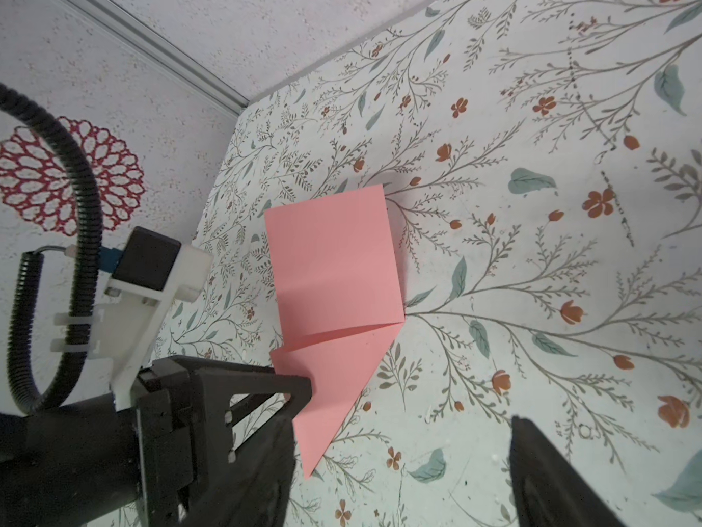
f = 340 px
1. Measure the sideways offset of the paper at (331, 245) from the jaws.
1) right 52 mm 2) left 52 mm
2
2. Estimate depth: the paper.
1) 263 mm 2) 118 mm 3) 393 mm 4) 176 mm
1
